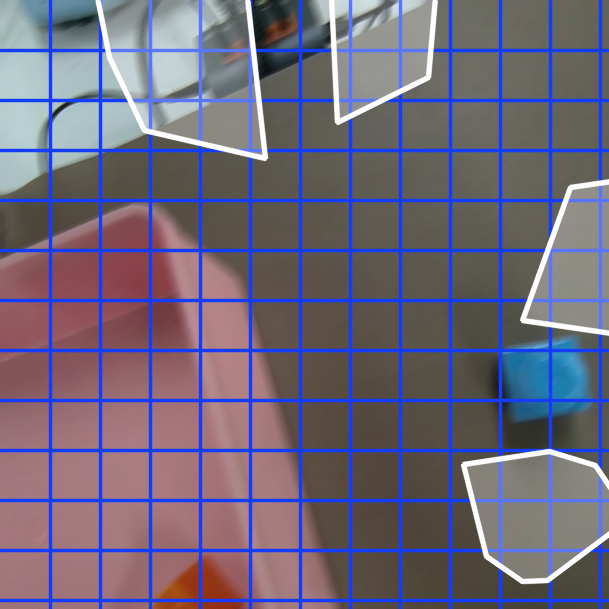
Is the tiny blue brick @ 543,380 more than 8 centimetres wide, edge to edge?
no

